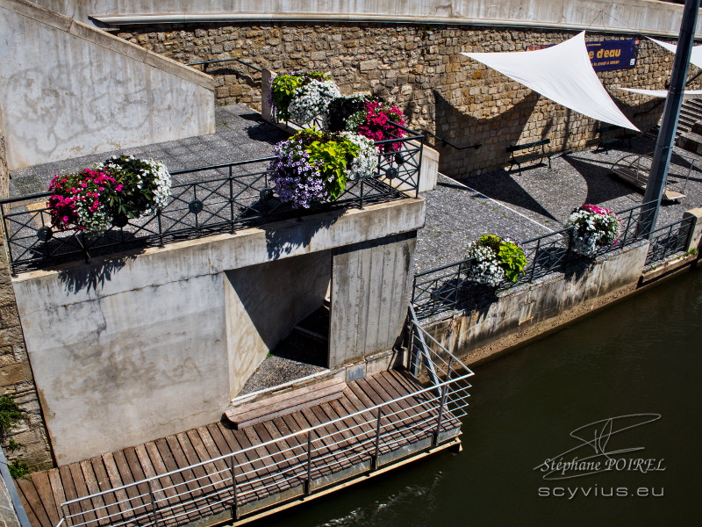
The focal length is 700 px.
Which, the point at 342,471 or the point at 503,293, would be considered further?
the point at 503,293

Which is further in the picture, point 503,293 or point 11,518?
point 503,293

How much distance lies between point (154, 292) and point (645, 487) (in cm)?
705

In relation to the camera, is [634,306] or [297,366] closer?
[297,366]

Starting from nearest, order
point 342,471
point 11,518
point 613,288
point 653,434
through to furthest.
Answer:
point 11,518 < point 342,471 < point 653,434 < point 613,288

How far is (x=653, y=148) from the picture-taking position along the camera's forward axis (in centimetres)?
2036

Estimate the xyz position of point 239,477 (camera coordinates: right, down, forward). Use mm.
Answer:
(-1358, 2614, 8594)

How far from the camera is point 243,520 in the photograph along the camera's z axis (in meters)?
8.31

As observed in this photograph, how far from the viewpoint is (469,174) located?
1742 cm

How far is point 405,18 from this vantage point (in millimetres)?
14922

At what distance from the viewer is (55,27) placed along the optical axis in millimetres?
10117

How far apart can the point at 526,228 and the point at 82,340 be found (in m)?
9.18

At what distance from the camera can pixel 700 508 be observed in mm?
9344

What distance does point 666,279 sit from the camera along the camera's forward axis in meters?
14.8

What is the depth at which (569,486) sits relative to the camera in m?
9.63

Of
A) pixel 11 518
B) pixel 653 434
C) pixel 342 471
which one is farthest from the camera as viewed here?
pixel 653 434

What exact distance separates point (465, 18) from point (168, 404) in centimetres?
1112

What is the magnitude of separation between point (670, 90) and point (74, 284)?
1122cm

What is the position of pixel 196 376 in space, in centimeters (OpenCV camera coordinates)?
(-195, 142, 885)

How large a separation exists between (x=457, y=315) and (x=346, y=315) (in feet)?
7.67

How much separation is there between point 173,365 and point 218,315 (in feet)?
2.72

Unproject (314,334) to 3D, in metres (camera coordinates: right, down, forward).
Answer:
(-0.54, 1.05, 10.40)

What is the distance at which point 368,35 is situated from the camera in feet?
48.4
